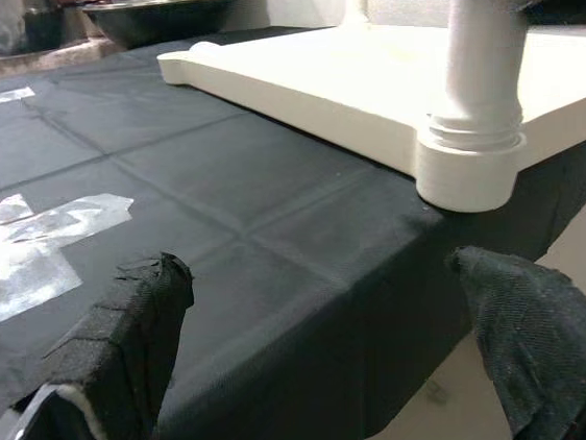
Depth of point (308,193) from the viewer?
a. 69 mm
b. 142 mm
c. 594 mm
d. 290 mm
d
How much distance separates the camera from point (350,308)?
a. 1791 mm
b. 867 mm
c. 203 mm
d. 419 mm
c
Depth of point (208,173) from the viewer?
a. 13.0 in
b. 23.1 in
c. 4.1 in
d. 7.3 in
a
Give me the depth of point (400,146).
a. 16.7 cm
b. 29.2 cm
b
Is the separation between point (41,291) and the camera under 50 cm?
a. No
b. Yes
b
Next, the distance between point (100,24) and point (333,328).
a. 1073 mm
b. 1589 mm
a
